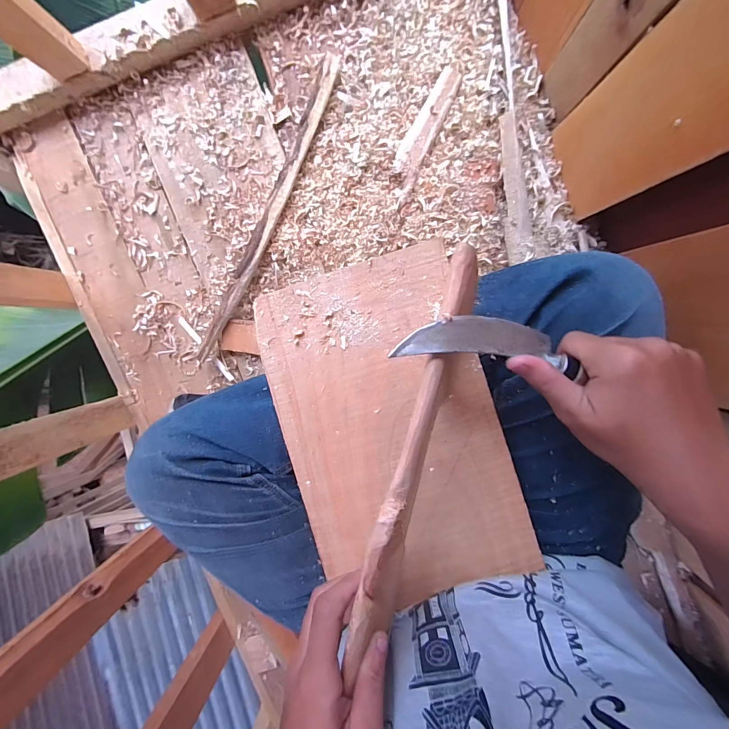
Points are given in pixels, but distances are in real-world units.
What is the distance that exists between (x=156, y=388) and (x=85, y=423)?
98mm

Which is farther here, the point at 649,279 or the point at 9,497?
the point at 9,497

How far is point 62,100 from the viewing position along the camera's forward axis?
0.469 meters

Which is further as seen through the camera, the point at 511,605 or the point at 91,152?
the point at 91,152

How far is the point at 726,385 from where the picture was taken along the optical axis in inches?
13.06

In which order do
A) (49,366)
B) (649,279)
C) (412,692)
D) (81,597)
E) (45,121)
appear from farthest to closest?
(49,366) > (45,121) > (81,597) > (649,279) > (412,692)

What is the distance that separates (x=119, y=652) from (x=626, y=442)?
2.197m

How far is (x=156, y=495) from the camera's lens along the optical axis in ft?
1.089

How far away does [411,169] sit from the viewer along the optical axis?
0.465 meters

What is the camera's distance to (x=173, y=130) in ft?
1.592

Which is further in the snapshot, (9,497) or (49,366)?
(49,366)

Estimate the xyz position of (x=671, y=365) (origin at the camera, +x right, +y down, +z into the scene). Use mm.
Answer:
(180, 0, 210)

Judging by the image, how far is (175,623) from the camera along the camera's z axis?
154.3cm

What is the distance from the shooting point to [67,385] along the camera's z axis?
0.872 metres

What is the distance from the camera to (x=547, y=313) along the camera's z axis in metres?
0.313

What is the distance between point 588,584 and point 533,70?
572 mm

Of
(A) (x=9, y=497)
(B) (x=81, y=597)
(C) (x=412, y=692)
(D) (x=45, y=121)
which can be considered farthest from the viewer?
(A) (x=9, y=497)

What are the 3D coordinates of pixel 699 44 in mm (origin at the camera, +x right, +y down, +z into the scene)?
(239, -228, 255)

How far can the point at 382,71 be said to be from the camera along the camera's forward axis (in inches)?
18.13

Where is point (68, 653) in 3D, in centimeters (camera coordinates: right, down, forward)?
(-32.9, 32.2, 39.8)

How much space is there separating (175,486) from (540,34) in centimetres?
62.9

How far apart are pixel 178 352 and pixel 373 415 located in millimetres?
361

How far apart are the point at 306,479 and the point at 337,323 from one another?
6.06 inches
